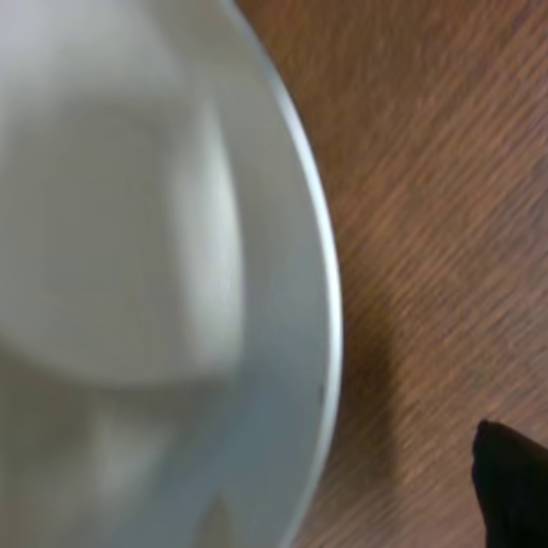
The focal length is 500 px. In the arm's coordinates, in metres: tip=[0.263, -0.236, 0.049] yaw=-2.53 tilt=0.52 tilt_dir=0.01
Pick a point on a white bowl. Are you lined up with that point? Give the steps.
White bowl: pixel (44, 245)
Spot straight below the gripper: (289, 374)
Offset right in the image ~ -0.090 m
Offset up in the image ~ 0.032 m
Image right, in the arm's axes = (cos(yaw), sin(yaw)) = (cos(-2.53), sin(-2.53)) = (-0.819, -0.574)
Image up, in the arm's axes = (-sin(yaw), cos(yaw)) = (0.574, -0.819)
Move = offset right * image right + offset up * image up = -0.090 * (-0.819, -0.574) + 0.032 * (0.574, -0.819) = (0.092, 0.025) m
New position = tip + move = (0.263, -0.236) + (0.092, 0.025) = (0.355, -0.211) m
Distance to move = sqrt(0.092**2 + 0.025**2) = 0.095 m
Lined up (within 0.02 m)? 0.095 >= 0.02, so no
